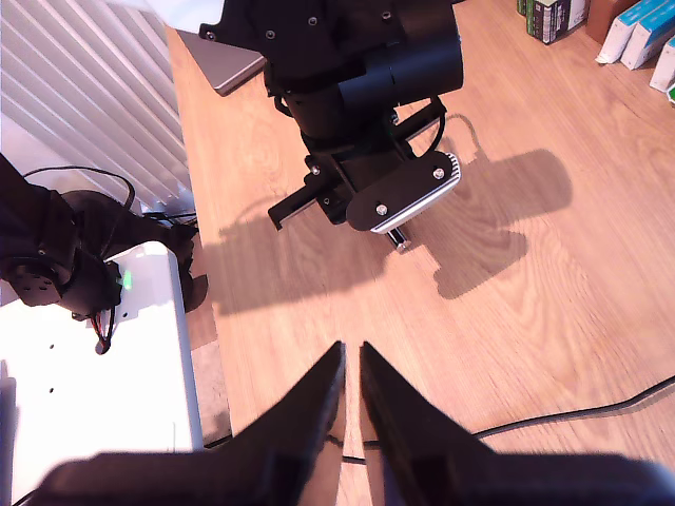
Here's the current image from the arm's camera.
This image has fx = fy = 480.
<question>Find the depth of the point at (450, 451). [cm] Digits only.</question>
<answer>7.6</answer>
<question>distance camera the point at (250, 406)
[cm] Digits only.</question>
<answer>43.6</answer>
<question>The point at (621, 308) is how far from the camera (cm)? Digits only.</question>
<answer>37.8</answer>
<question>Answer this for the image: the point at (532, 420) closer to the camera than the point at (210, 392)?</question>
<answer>Yes</answer>
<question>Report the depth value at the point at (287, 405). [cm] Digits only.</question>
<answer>9.4</answer>
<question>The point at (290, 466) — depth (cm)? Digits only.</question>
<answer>6.5</answer>
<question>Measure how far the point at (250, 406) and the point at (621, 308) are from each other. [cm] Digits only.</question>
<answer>32.2</answer>
